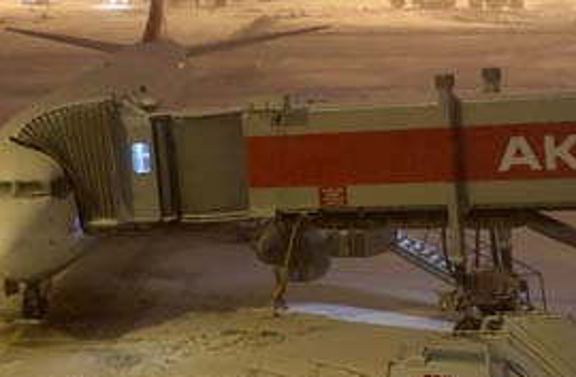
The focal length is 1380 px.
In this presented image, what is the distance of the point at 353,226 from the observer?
92.9 feet

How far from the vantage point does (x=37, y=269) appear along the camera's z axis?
29381mm

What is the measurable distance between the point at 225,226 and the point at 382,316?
4077mm

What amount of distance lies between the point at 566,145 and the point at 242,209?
700 cm

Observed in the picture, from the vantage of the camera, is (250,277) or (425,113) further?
(250,277)

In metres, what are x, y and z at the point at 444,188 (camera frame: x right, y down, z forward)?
(3.03, 0.00, 26.60)

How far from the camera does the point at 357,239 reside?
29585 mm

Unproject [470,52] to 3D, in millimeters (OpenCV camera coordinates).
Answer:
(9761, -7302, 73846)

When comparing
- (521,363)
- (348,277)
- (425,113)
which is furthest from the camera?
(348,277)

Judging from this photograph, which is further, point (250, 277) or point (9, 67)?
point (9, 67)

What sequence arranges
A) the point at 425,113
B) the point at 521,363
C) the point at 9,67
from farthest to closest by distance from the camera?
the point at 9,67 > the point at 425,113 > the point at 521,363

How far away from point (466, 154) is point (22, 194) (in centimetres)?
949

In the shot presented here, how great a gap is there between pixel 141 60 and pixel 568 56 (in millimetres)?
32765

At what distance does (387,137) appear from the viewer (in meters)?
27.0

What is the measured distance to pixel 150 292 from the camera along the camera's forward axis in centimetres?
3335

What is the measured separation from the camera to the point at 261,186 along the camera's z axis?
93.0 feet

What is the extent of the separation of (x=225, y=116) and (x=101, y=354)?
5555mm

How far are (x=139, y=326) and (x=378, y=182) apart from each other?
6.72m

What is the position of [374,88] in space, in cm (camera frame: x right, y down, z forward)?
(386, -447, 6161)

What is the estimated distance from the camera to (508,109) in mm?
26133

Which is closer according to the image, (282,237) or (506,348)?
(506,348)

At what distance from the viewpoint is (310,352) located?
27.7 m

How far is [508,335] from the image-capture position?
1795 cm
